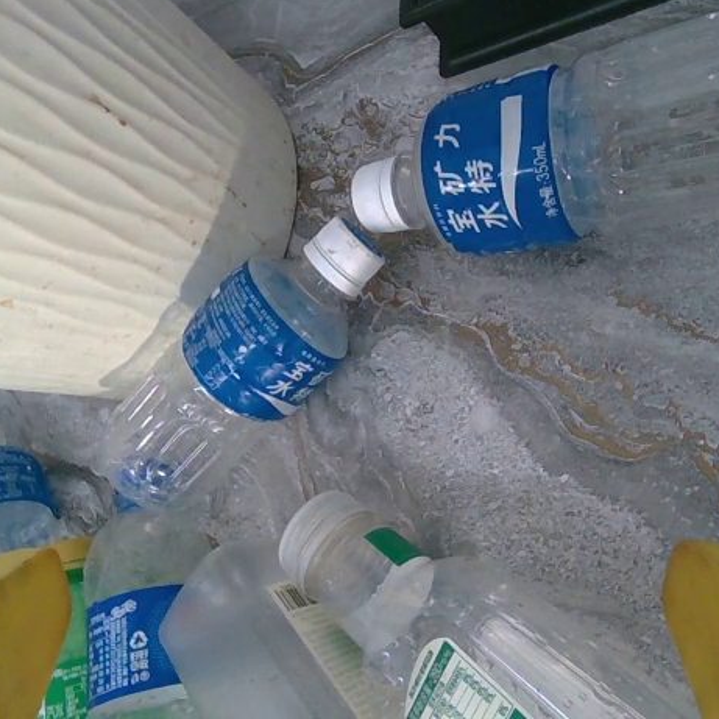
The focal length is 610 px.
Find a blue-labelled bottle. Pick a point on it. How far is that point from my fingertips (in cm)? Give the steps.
Where the fingertips would meet: pixel (367, 576), depth ≈ 9.3 cm
Blue-labelled bottle: pixel (262, 343), depth ≈ 25.1 cm
Ahead = object depth - fingertip depth = 25.1 - 9.3 = 15.8 cm
Right of the fingertips ≈ -4.1 cm
Down from the fingertips ≈ -3.6 cm
Straight-line distance = √(ahead² + right² + down²) = √(15.8² + (-4.1)² + (-3.6)²) = 16.7 cm
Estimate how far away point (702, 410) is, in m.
0.207
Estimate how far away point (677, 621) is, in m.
0.091
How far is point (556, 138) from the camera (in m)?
0.193
